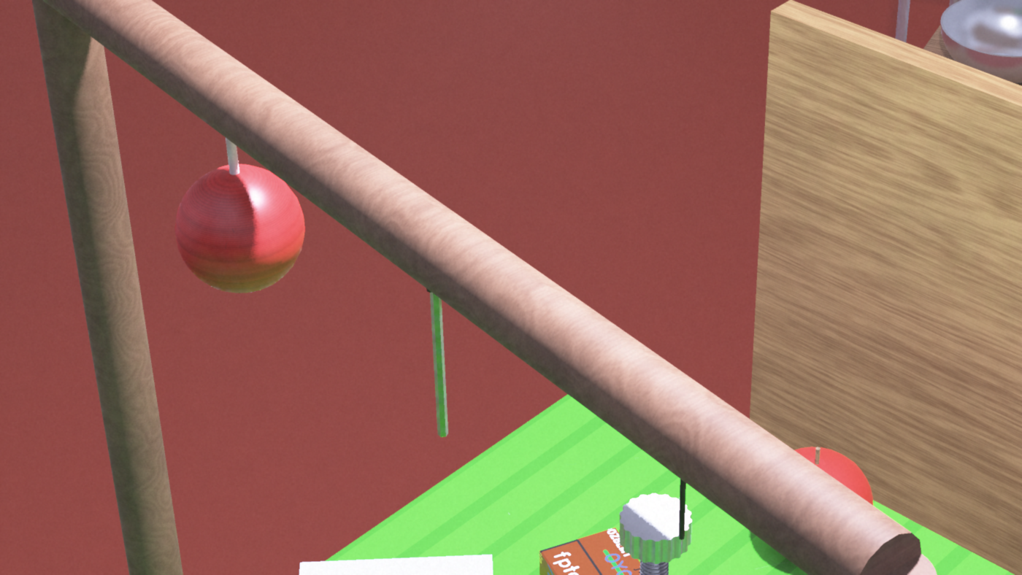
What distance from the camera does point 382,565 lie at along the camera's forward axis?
115.0cm

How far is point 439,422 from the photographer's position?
2.110 ft

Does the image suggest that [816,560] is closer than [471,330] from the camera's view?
Yes

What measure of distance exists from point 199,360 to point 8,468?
280 millimetres

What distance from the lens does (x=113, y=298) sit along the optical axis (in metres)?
0.819

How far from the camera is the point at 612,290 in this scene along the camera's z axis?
8.888 ft

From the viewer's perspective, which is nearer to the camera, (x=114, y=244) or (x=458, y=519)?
(x=114, y=244)

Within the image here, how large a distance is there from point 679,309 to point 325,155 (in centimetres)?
206.2

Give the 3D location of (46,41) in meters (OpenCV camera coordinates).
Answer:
(-0.165, -0.087, 0.757)

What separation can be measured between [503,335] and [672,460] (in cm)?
6.8

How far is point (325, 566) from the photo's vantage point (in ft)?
3.774

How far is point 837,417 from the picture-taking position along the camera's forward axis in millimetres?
1430

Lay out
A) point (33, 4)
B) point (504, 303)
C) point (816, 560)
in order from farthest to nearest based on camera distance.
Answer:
1. point (33, 4)
2. point (504, 303)
3. point (816, 560)

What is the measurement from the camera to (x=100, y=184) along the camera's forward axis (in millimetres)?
790

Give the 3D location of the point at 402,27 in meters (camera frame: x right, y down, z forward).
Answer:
(-0.169, -0.405, 3.307)

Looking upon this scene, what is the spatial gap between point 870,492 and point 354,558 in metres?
0.283

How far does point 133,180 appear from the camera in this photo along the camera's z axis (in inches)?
116.33
